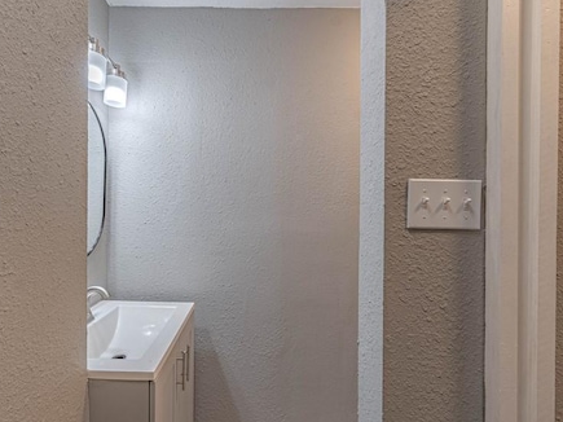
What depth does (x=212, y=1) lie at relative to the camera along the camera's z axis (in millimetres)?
2367

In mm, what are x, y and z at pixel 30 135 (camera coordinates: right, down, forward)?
(-526, -159, 873)

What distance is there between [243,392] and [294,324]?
0.47 metres

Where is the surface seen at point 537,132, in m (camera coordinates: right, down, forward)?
(0.52, -0.16, 0.95)

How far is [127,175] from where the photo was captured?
7.75ft

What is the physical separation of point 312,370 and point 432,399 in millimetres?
1530

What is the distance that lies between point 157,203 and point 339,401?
1500 millimetres

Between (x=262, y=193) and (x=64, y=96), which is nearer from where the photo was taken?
(x=64, y=96)

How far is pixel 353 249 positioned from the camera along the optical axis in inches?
98.1

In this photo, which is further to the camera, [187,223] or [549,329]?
[187,223]

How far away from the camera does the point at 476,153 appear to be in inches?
40.4

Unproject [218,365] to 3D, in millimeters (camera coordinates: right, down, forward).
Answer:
(-357, 857, 2403)

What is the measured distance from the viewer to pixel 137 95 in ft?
7.80

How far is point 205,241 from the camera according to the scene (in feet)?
7.89

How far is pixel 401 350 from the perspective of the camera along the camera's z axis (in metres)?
1.01

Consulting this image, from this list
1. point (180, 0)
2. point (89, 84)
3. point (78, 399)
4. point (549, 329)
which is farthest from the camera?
point (180, 0)

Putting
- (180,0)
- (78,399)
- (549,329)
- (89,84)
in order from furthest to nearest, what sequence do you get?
1. (180,0)
2. (89,84)
3. (78,399)
4. (549,329)

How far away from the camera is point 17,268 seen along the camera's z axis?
83cm

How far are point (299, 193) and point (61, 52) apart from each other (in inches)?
62.5

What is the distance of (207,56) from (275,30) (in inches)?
15.9

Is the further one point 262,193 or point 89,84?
point 262,193

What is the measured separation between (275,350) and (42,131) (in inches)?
73.0

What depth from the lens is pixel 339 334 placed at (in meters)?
2.49
